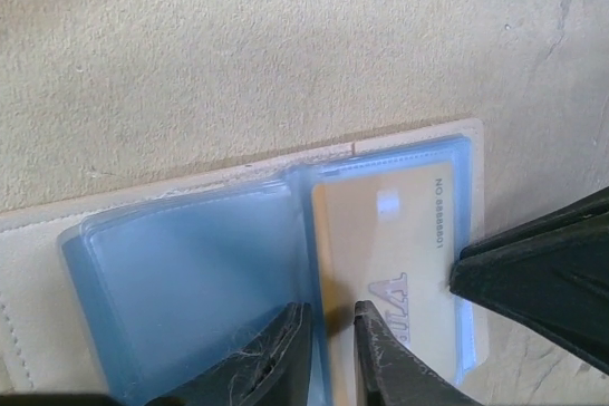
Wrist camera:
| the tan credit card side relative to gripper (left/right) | right |
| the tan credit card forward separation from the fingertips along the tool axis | 32 mm |
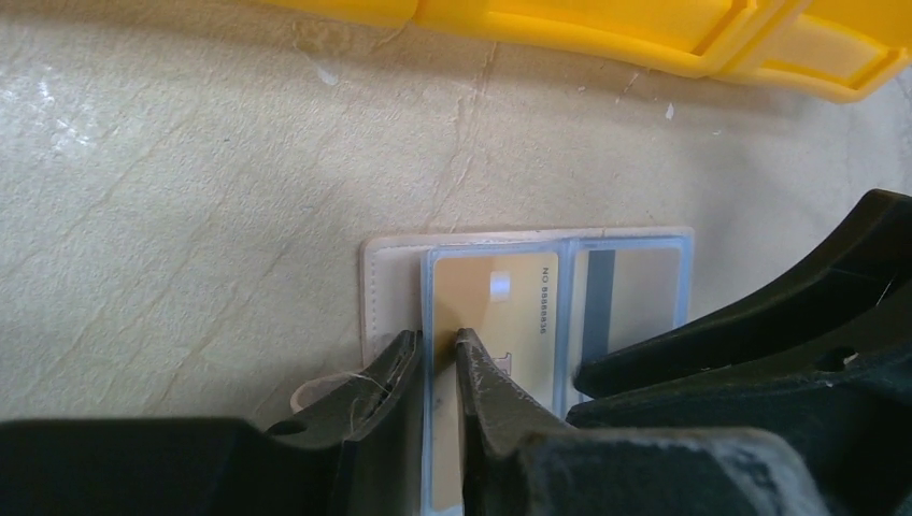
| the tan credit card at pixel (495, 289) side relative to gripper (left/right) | right |
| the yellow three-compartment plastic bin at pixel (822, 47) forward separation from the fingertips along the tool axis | 104 mm |
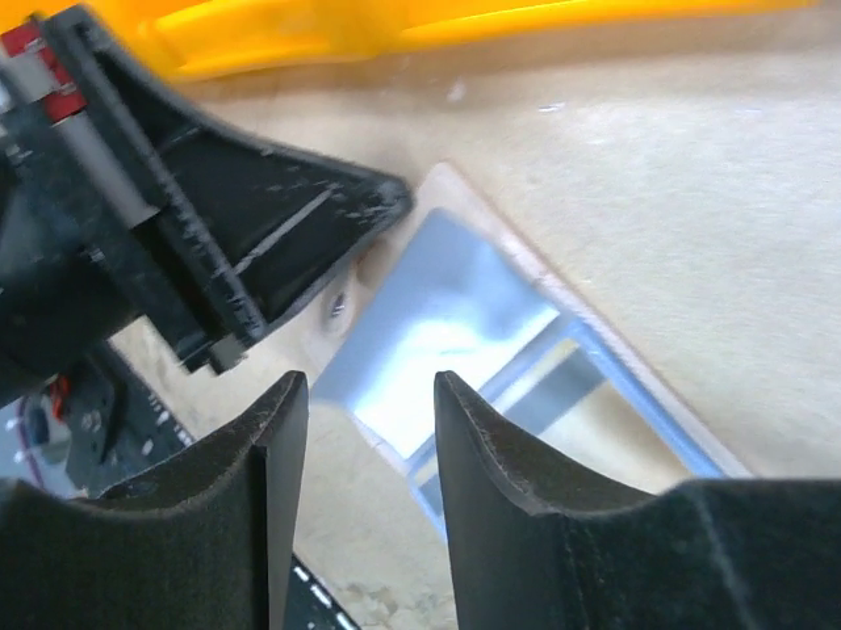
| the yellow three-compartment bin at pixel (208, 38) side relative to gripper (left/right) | left |
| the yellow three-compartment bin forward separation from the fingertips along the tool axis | 149 mm |
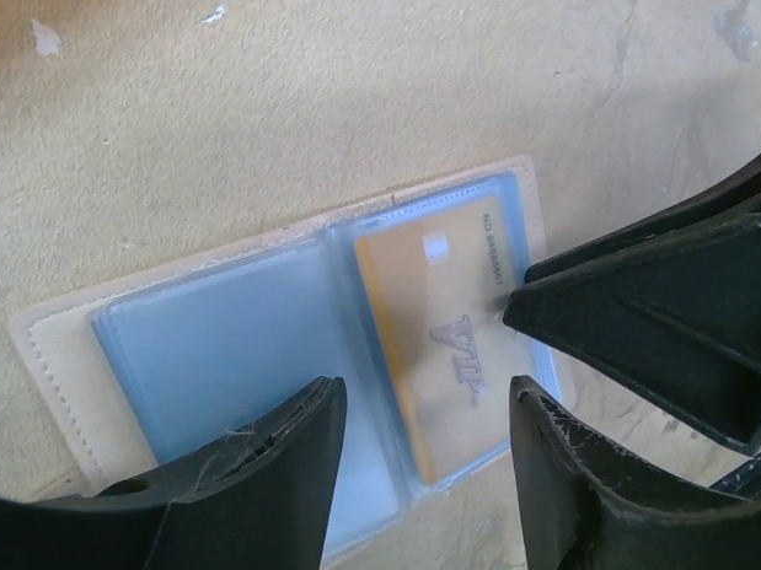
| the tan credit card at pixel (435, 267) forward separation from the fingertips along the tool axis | 45 mm |
